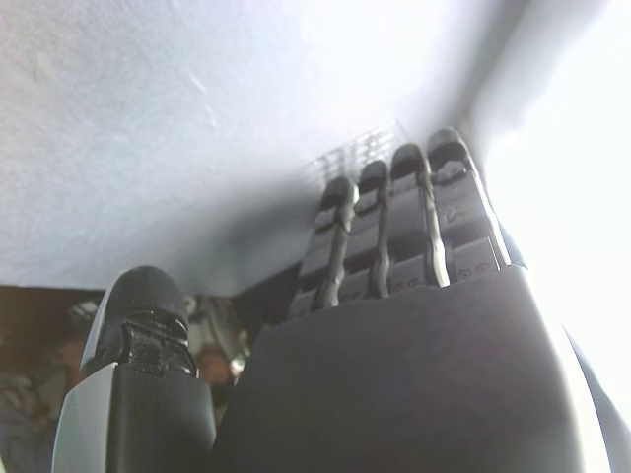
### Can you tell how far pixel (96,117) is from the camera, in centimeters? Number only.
20.6

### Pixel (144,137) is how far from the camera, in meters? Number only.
0.241

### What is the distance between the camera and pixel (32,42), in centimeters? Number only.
15.0

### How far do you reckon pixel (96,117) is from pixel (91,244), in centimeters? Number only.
17.1

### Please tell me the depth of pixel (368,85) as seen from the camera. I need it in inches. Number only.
12.7

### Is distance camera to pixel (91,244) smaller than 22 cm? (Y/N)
N

